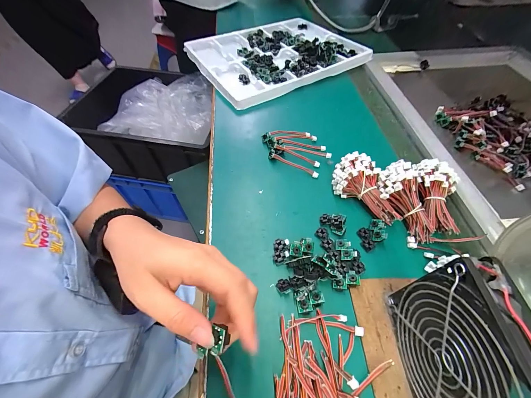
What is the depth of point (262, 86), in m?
0.557
